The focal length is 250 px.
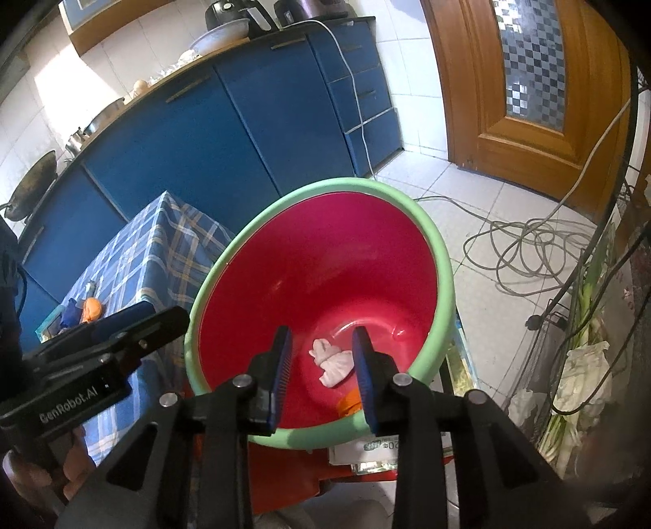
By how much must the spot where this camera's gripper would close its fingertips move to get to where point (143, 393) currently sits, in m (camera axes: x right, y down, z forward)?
(-0.147, 0.065, 0.017)

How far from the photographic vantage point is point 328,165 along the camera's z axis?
981 millimetres

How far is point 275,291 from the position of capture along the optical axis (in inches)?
13.10

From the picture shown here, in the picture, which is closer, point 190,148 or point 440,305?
point 440,305

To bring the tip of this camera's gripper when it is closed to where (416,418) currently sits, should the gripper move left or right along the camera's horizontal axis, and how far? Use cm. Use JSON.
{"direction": "right", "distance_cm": 2.6}

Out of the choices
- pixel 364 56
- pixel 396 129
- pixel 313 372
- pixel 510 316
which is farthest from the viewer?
pixel 396 129

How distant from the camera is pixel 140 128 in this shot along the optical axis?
46.5cm

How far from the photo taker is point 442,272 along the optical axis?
0.509 feet

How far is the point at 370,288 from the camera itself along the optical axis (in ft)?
1.23

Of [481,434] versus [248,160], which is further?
[248,160]

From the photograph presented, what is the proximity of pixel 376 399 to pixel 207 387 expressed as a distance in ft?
0.52

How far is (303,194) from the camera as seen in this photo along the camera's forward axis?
0.873 feet

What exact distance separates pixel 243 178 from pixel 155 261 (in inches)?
22.61

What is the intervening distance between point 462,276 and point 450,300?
2.192 feet

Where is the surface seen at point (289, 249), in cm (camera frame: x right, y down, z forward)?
(-4.2, -2.5, 31.2)

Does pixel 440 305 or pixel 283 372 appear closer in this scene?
pixel 283 372

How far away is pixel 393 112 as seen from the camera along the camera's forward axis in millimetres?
1060

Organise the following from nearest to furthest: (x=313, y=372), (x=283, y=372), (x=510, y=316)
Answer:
(x=283, y=372) → (x=313, y=372) → (x=510, y=316)

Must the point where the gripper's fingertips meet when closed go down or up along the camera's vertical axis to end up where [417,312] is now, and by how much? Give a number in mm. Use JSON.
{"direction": "down", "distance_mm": 26}

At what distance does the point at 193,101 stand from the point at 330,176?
0.64m

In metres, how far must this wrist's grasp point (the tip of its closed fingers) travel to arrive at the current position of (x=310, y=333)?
0.30

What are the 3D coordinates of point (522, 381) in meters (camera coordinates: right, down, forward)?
(0.526, 0.296, 0.449)

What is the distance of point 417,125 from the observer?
3.485 feet

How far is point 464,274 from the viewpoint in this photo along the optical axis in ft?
2.33

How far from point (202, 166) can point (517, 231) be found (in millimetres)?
1107

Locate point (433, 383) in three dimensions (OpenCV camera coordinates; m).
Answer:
(0.166, 0.171, 0.319)

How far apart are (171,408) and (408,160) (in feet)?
4.48
